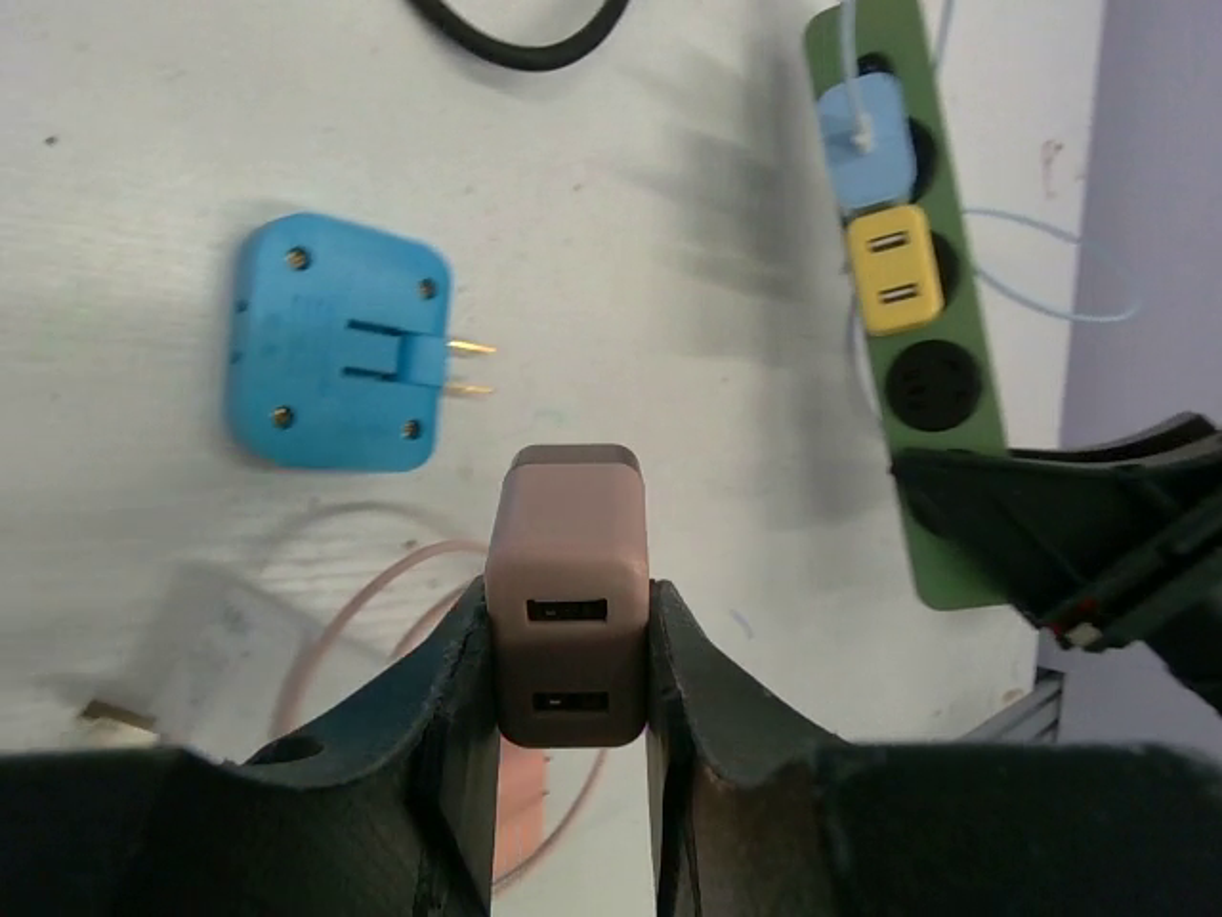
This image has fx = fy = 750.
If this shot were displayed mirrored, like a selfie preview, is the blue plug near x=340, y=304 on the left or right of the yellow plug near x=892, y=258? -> right
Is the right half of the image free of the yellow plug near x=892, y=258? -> no
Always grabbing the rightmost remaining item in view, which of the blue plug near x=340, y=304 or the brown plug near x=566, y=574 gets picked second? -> the blue plug
